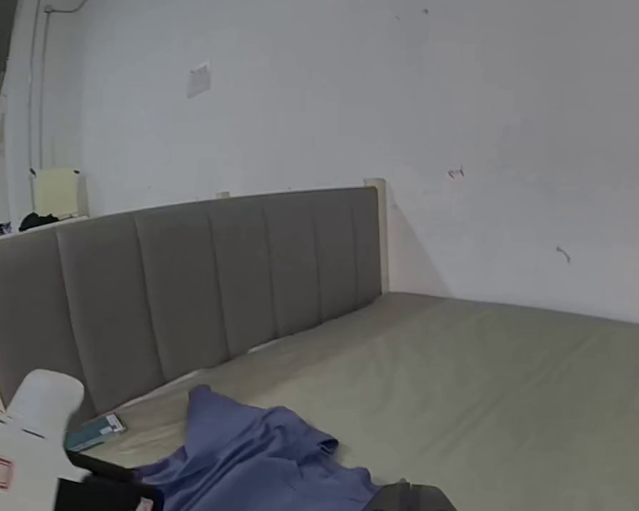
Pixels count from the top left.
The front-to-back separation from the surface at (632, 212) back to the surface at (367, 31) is 0.46 m.
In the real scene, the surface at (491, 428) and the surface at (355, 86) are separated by 1.19 m, point to point.
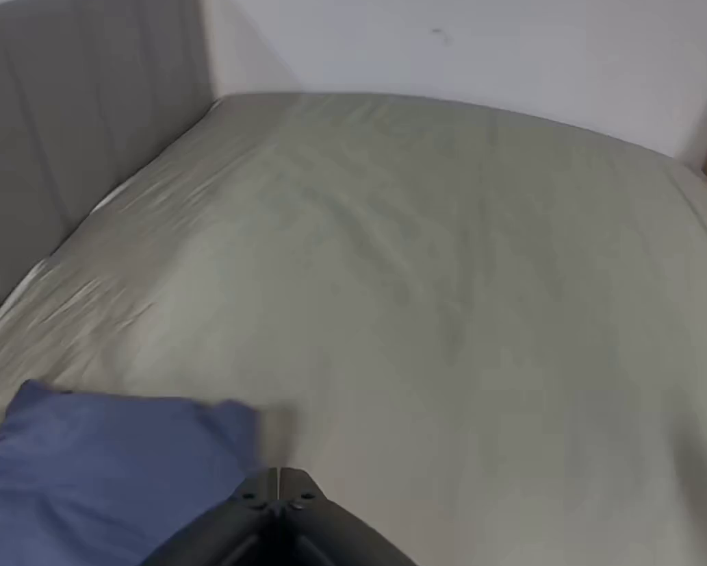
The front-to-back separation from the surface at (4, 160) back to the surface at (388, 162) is 0.29 m.
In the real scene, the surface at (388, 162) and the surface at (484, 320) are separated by 0.34 m, point to point.
